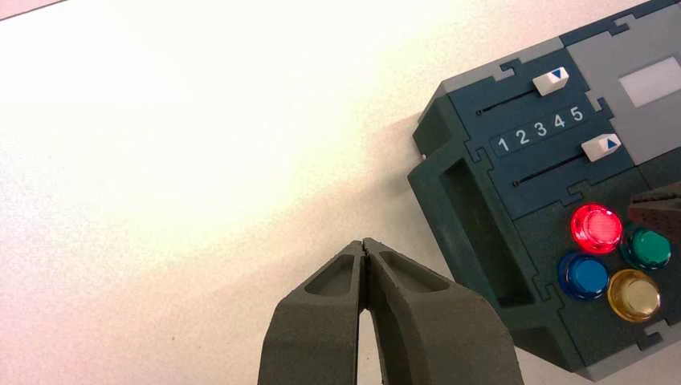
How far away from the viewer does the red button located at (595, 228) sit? Looks like 0.223 m.
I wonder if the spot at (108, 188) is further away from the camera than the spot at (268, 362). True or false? true
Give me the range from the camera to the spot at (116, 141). I'd say 0.325 m.
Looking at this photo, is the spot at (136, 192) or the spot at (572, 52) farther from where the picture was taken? The spot at (136, 192).
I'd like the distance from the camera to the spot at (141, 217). Around 0.312 m.
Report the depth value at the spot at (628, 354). Looks like 0.217 m.
